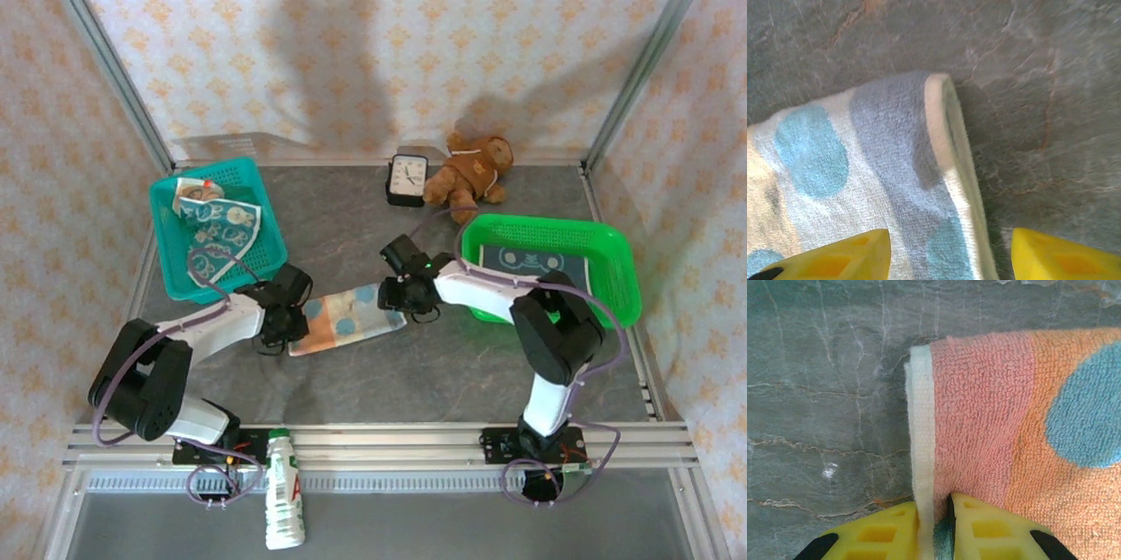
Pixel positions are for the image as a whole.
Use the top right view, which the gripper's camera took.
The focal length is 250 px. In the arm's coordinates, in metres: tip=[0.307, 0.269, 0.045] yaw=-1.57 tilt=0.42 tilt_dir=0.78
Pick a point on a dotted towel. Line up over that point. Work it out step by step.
Dotted towel: at (872, 187)
Spot straight below the gripper: (956, 230)
Error right in the image ≈ -0.039 m
Error up in the image ≈ 0.015 m
Image right, in the arm's axes = (cos(yaw), sin(yaw)) = (cos(-1.57), sin(-1.57)) = (0.001, -1.000)
Image up, in the arm's axes = (-sin(yaw), cos(yaw)) = (1.000, 0.001)
Move = error right · image right + error up · image up = -0.039 · (0.001, -1.000) + 0.015 · (1.000, 0.001) = (0.015, 0.039) m
New position = tip + move = (0.307, 0.269) + (0.015, 0.039) = (0.322, 0.308) m
Length of the move = √(0.015² + 0.039²) = 0.042 m
Lined up to begin with (within 0.02 m)? 0.042 ≥ 0.02, so no
